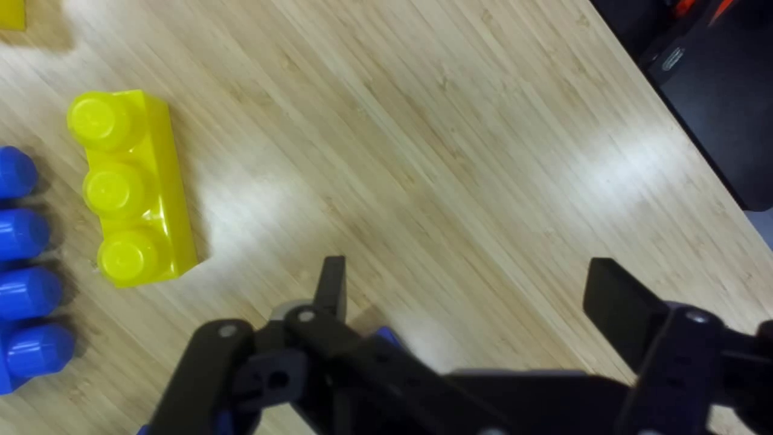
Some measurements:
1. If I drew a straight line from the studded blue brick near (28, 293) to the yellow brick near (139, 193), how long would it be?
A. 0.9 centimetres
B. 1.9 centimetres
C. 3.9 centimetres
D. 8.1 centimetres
D
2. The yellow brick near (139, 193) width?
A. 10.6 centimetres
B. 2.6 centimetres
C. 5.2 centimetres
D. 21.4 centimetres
C
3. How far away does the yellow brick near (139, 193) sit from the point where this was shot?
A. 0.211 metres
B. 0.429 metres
A
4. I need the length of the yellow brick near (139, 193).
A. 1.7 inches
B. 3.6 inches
B
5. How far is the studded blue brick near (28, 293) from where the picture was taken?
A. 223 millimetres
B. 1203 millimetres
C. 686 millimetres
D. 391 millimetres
A
